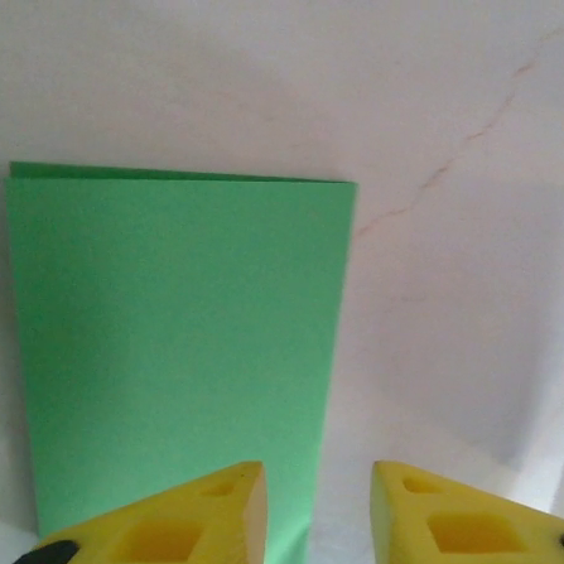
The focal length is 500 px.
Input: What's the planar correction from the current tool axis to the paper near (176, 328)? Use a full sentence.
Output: In its own frame, the gripper should go toward the paper near (176, 328) by 3.7 centimeters left and 0.8 centimeters up.
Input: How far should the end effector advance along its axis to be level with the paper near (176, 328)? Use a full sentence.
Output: The forward offset of the paper near (176, 328) from the gripper's fingertips along the approach axis is 4.6 centimeters.
